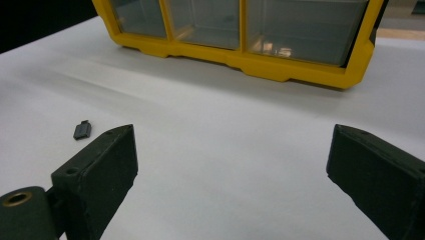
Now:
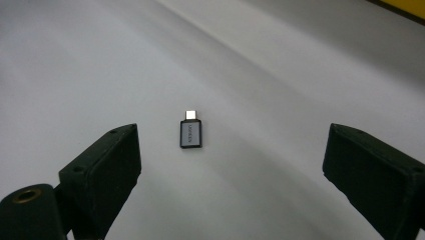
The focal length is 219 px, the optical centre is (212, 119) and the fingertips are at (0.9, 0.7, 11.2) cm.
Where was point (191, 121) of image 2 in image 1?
[83, 123]
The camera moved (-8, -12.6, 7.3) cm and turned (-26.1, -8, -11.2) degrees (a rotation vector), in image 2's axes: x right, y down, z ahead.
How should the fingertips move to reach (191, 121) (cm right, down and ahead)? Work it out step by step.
Same point in image 1: (83, 123)
Lens distortion: small
Corrected for the turn = (83, 123) rotated by (26.1, 8, 11.2) degrees = (120, -4)
Parallax in y = -4 - 121 = -125 px
Pixels from centre = -4 - 119 = -123 px
Depth = (focal length * move down - pixels from centre * move ahead) / parallax = (219 * (-12.6) - (-123) * 7.3) / (-125) = (-2759.4 - (-897.9)) / (-125) = -1861.5 / (-125) = 14.9 cm
Right of the camera = (x - centre x) * depth / focal length = (191 - 212) * 14.9 / 219 = -1.4 cm
Down from the camera = (y - centre y) * depth / focal length = (121 - 119) * 14.9 / 219 = 0.1 cm
From the fingertips = (right, down, depth) - fingertips = (-1.4, 0.1, 14.9) - (0.9, 0.7, 11.2) = (-2.3, -0.6, 3.7) cm
Between the fingers? no
